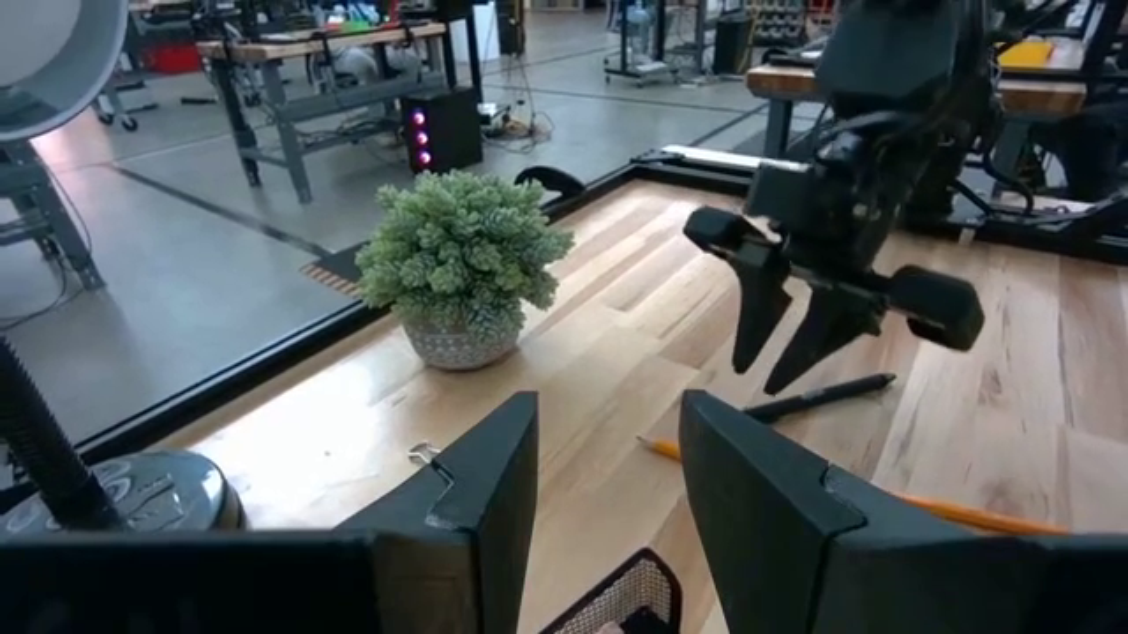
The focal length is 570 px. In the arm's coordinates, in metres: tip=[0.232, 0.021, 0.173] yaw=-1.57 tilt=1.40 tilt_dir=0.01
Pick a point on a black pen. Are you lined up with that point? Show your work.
Black pen: at (788, 405)
Going straight down, the gripper lands: below the image
Gap right in the image ≈ 0.136 m
Gap up in the image ≈ 0.229 m
Image right, in the arm's axes = (cos(yaw), sin(yaw)) = (cos(-1.57), sin(-1.57)) = (0.001, -1.000)
Image up, in the arm's axes = (-sin(yaw), cos(yaw)) = (1.000, 0.001)
Move = gap right × image right + gap up × image up = 0.136 × (0.001, -1.000) + 0.229 × (1.000, 0.001) = (0.229, -0.136) m
New position = tip + move = (0.232, 0.021) + (0.229, -0.136) = (0.461, -0.115) m
Length of the move = √(0.229² + (-0.136)²) = 0.266 m
Lined up (within 0.02 m)? 0.266 ≥ 0.02, so no
